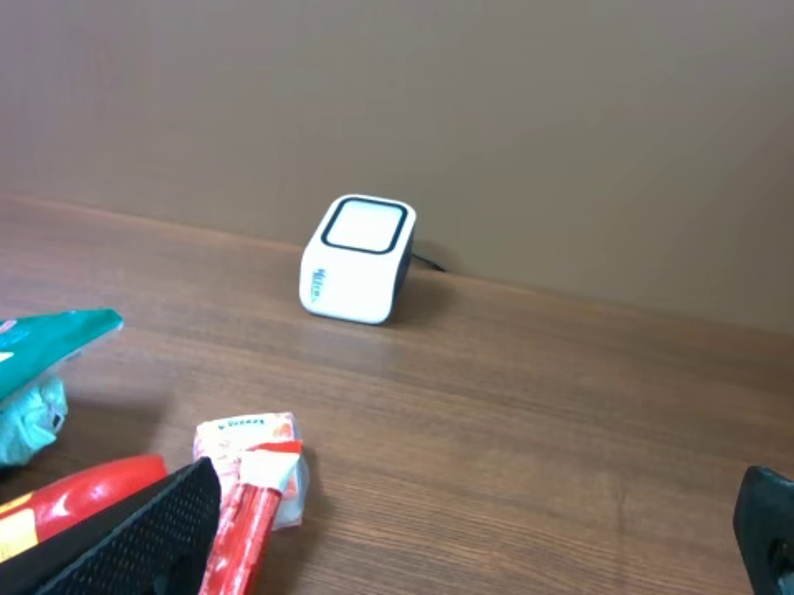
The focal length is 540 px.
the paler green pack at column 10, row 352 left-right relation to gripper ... left
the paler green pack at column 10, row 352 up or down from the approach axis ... down
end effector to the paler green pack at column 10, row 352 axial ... 17.3 centimetres
